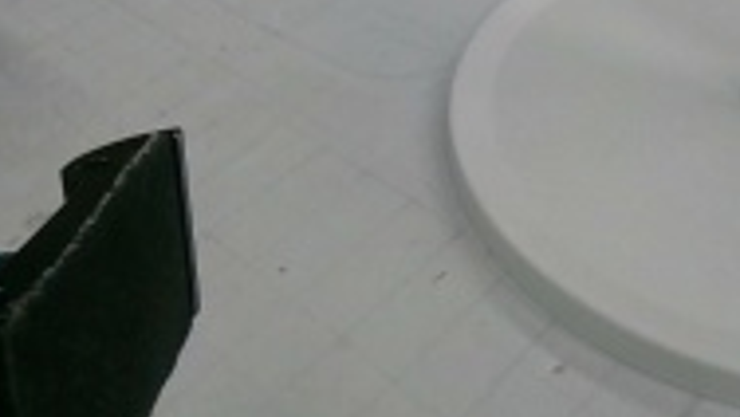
Comparing the surface at (694, 269) with the surface at (336, 155), the nearer to the camera is the surface at (694, 269).
Straight-line distance, the surface at (694, 269) to the surface at (427, 363): 7.0 cm.
The camera depth at the surface at (639, 411) is 19.8 cm.
Out of the surface at (600, 348) and the surface at (139, 300), closest to the camera is the surface at (139, 300).
Going straight from the surface at (600, 348) to the surface at (643, 348) covers 1.3 cm.
From where the picture was taken, the surface at (427, 363) is about 21.5 cm away.
The photo places the surface at (643, 348) at a depth of 20.1 cm.
Straight-line distance, the surface at (639, 411) to the surface at (336, 155): 12.3 cm.
